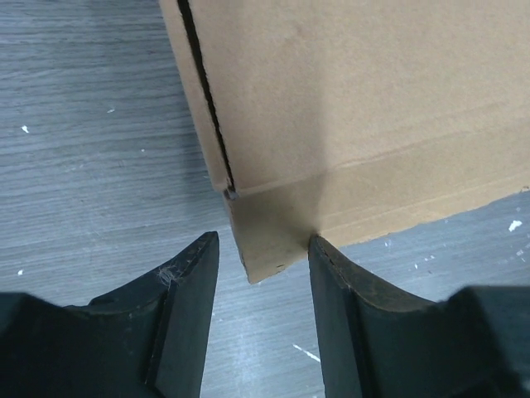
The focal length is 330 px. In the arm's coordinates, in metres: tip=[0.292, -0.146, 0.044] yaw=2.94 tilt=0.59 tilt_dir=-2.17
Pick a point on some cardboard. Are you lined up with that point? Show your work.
Cardboard: pixel (356, 120)
Spot straight below the gripper: (260, 237)
Gap right in the picture: about 0.027 m
Gap up in the picture: about 0.054 m
Picture right, in the arm's axes = (cos(yaw), sin(yaw)) = (cos(2.94), sin(2.94)) = (-0.980, 0.200)
Picture up, in the arm's axes = (-sin(yaw), cos(yaw)) = (-0.200, -0.980)
Move = gap right * picture right + gap up * picture up = 0.027 * (-0.980, 0.200) + 0.054 * (-0.200, -0.980) = (-0.037, -0.048) m
New position = tip + move = (0.292, -0.146) + (-0.037, -0.048) = (0.255, -0.194) m
Length of the move = sqrt((-0.037)^2 + (-0.048)^2) = 0.061 m
Lined up (within 0.02 m)? 0.061 >= 0.02, so no
